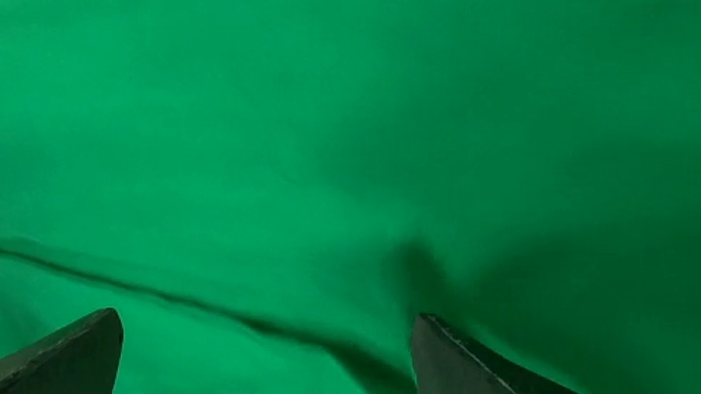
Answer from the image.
(1) In the direction the gripper is pointing, how far off is the shirt near (316, 98) in cm? Use a full sentence.
Solution: Only counting the approach direction, the shirt near (316, 98) is forward of the fingertip plane by 5 cm.
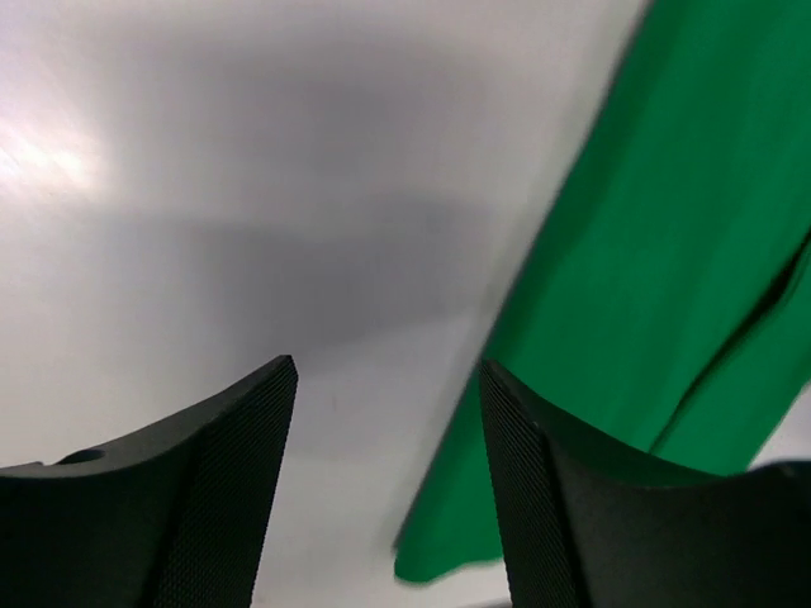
(2) In the direction the gripper is pointing, how far off is the shirt near (659, 279) in cm? Use a full sentence.
Solution: Only counting the approach direction, the shirt near (659, 279) is forward of the fingertip plane by 6 cm.
